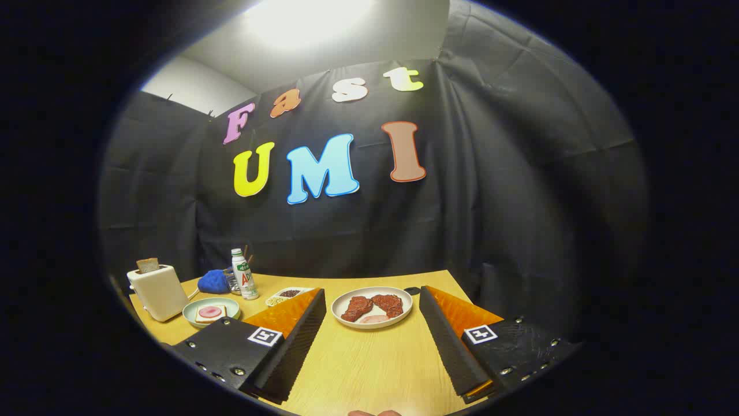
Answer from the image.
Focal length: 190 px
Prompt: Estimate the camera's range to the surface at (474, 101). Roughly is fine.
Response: 62cm.

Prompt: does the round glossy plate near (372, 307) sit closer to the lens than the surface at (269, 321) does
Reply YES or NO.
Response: NO.

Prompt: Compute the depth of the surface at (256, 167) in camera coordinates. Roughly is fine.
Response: 85cm.

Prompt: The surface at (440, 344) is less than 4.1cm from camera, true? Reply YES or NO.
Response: NO.

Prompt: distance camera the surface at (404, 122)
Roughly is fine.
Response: 76cm.

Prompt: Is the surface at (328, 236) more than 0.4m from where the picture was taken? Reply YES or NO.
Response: YES.

